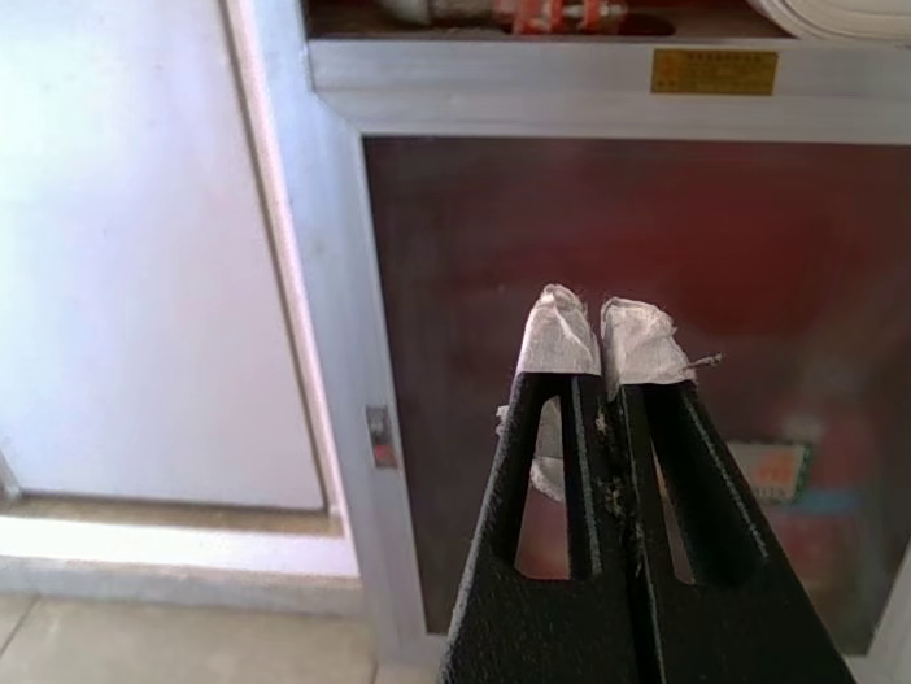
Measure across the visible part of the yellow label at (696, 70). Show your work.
True size ≈ 9.3 cm
Edge pixels: (652, 70), (775, 72)
Apparent size = √((775 − 652)² + (72 − 70)²) = 123 px
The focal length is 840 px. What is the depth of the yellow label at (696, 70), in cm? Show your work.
Depth = focal length × true size / apparent size = 840 × 9.3 / 123 = 63.5 cm
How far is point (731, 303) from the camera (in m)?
0.75
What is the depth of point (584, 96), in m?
0.65
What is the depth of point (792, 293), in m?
0.73
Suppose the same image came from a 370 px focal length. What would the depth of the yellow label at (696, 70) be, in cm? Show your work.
Depth = focal length × true size / apparent size = 370 × 9.3 / 123 = 28.0 cm
